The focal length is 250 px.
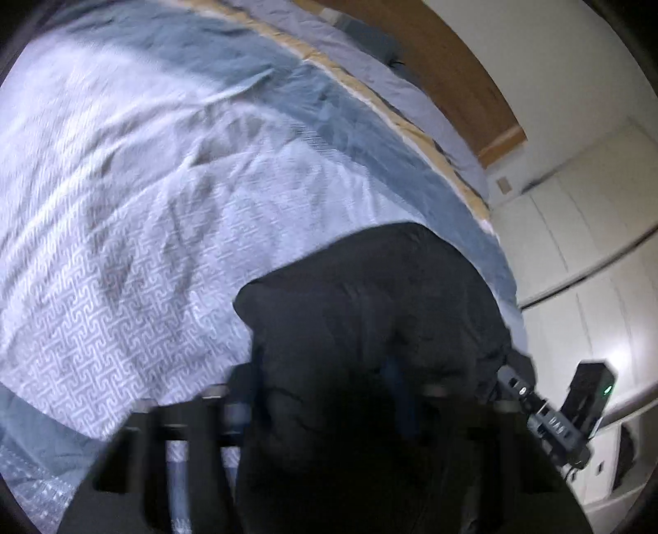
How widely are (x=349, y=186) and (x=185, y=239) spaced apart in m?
0.197

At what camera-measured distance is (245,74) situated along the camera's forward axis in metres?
0.250

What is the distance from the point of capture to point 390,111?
0.658 m

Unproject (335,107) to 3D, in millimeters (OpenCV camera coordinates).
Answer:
(20, -293, 364)

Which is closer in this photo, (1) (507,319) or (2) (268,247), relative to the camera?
(2) (268,247)

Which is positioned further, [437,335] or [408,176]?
[408,176]

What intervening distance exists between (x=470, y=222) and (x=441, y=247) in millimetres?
619

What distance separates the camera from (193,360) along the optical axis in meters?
0.116

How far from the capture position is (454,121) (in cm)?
104.8

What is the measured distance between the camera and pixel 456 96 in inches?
36.42

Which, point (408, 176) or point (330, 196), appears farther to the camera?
point (408, 176)

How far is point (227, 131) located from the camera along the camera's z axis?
0.624 feet

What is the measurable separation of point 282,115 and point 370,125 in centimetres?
25.6

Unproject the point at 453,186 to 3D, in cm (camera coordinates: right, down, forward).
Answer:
(43.4, -30.2, 72.3)

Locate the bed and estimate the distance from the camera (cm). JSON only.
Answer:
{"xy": [123, 230], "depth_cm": 11.1}

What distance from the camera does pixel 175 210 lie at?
13.8 cm

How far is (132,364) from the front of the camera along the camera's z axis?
93mm

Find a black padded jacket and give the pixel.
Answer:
[370, 296]

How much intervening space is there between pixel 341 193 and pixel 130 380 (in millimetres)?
249
